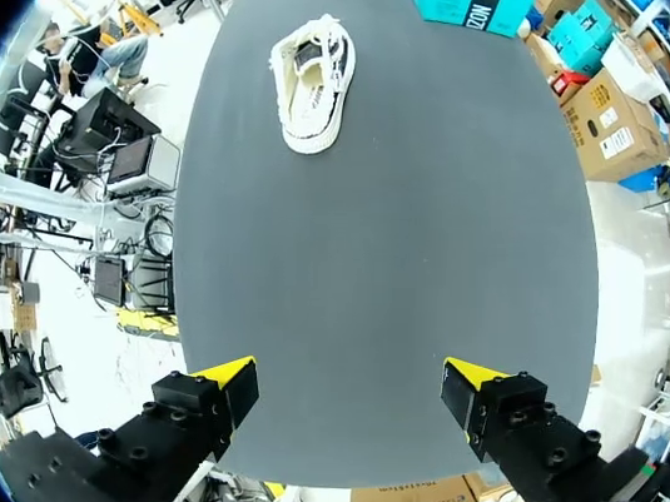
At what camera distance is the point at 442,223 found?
0.319 meters

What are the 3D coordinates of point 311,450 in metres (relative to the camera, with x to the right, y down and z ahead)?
(-0.037, 0.284, 0.298)

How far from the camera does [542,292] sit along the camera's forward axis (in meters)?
0.294

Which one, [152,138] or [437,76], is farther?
[152,138]

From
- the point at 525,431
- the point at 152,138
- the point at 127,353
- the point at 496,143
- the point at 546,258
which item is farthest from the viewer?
the point at 127,353

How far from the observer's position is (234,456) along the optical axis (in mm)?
306

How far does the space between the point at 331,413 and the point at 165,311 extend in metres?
1.058

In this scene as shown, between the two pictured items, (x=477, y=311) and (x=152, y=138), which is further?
(x=152, y=138)

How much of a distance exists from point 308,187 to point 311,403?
0.945 ft

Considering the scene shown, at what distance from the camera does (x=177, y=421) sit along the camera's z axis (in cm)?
5.3

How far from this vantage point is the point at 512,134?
32.4 centimetres

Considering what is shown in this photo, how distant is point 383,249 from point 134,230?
48.97 inches

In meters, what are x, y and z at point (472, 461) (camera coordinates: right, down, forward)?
(0.212, 0.327, 0.270)

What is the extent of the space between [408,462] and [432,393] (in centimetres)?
12.3

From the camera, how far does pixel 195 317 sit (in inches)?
13.24

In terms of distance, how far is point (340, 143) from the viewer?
343 mm

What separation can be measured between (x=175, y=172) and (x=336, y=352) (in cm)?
124.2

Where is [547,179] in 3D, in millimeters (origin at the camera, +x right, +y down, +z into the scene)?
(340, -120, 311)

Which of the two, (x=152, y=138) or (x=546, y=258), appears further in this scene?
(x=152, y=138)

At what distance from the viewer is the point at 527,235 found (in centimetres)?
30.6

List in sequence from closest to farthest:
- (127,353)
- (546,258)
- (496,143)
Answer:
(546,258)
(496,143)
(127,353)

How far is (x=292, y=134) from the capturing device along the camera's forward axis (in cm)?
32.2

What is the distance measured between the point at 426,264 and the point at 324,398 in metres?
0.218
